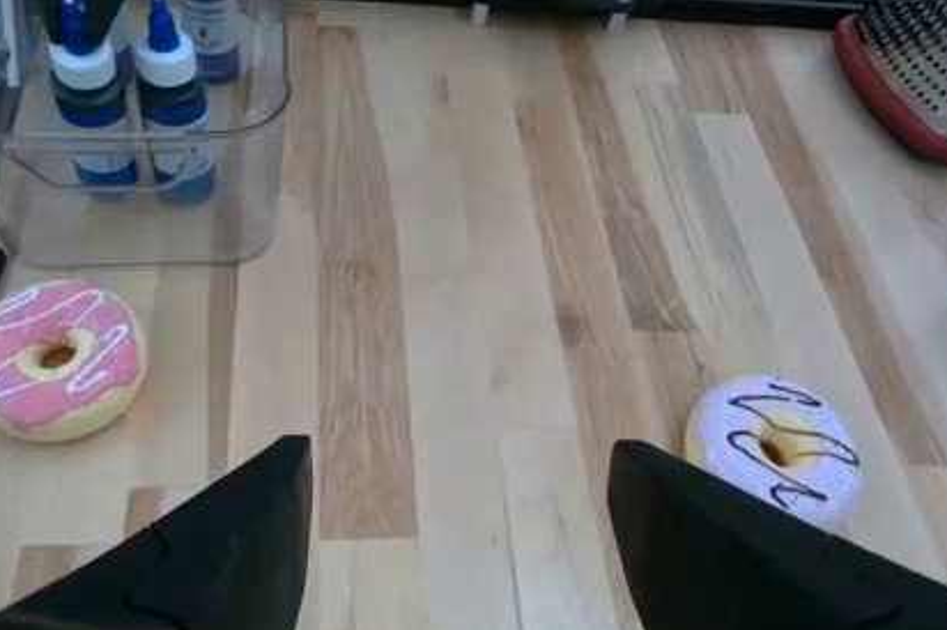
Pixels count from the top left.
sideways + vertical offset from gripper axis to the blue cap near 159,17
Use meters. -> 0.12 meters to the left, 0.08 meters up
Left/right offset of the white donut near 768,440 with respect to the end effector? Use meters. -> 0.17 meters to the right
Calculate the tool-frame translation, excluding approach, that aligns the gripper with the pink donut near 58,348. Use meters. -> 0.18 meters to the left, 0.07 meters down
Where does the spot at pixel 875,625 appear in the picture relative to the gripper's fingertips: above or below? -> Below
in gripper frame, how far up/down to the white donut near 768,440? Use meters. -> 0.12 meters down
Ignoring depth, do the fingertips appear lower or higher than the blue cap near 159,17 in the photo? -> Lower
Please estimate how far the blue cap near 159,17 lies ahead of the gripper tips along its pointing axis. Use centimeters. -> About 28 centimeters
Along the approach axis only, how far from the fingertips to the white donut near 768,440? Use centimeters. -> About 23 centimeters
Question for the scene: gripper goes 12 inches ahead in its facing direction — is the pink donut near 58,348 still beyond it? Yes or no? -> No
